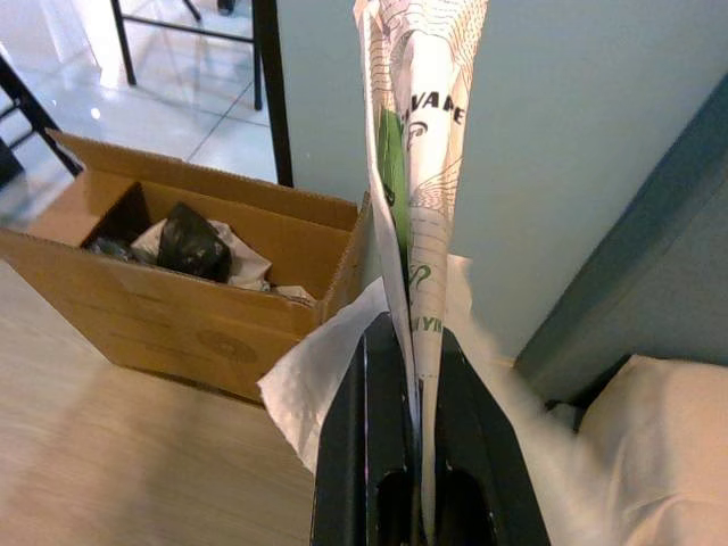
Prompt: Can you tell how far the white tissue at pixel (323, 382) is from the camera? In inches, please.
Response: 4.4 inches

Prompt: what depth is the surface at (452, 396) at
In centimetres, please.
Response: 7.2 centimetres

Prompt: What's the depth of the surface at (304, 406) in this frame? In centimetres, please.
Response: 11.1 centimetres

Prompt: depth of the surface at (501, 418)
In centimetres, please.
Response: 7.2 centimetres

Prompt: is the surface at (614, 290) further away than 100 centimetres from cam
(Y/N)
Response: N

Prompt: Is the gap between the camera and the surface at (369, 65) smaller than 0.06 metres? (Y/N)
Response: N

